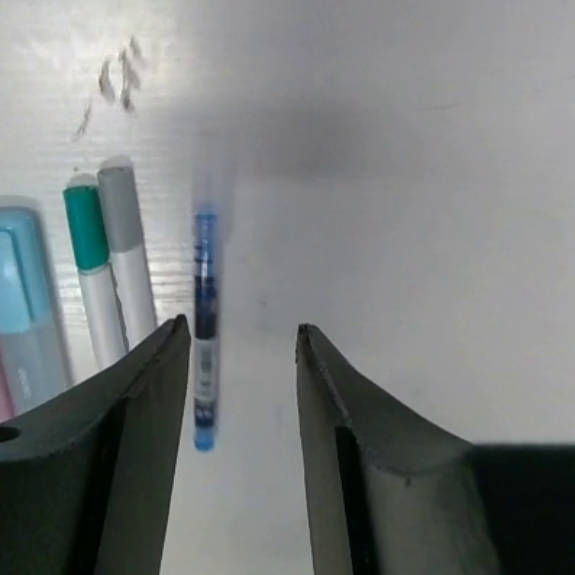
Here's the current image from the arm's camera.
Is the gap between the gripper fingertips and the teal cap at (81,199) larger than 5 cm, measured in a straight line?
Yes
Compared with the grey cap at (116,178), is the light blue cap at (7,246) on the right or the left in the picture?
left
